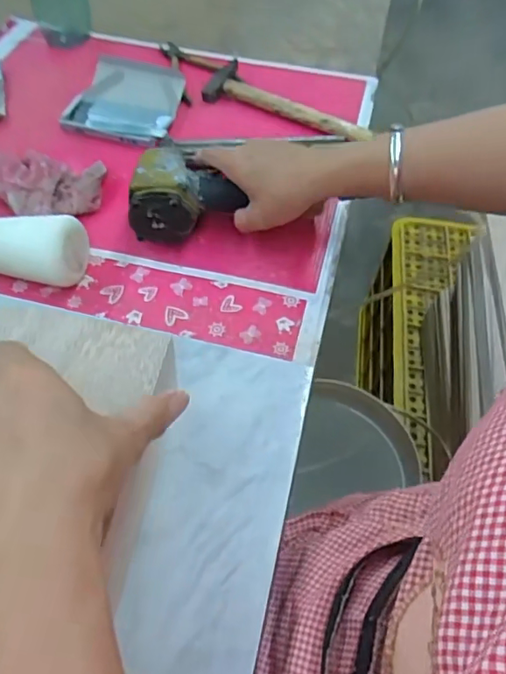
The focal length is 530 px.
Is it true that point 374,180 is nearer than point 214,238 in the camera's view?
Yes

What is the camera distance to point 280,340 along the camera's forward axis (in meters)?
0.477

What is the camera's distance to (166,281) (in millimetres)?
513

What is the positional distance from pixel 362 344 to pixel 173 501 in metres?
0.938

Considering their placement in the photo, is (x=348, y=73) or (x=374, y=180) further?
(x=348, y=73)

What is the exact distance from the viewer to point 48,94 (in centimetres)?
69.3

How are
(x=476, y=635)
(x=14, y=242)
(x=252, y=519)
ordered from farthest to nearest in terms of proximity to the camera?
1. (x=14, y=242)
2. (x=252, y=519)
3. (x=476, y=635)

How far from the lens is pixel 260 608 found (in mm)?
347

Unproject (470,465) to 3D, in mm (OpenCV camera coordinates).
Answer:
(90, 53, 223)

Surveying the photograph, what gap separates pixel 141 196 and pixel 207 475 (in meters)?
0.264

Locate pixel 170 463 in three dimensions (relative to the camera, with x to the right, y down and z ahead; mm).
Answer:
(-62, 94, 394)

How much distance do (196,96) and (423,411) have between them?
0.592 m

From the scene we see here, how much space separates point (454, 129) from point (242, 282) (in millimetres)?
224

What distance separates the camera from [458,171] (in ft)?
1.264

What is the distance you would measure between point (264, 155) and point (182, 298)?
154 millimetres

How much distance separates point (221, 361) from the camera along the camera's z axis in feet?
1.485

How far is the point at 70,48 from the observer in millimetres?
754

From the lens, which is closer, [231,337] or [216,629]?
[216,629]

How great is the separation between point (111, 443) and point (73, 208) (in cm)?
39.5

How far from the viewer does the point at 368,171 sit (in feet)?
1.435

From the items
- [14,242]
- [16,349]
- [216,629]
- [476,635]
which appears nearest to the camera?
[476,635]

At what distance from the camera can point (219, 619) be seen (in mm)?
338

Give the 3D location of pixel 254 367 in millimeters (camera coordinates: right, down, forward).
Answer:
(1, 25, 450)
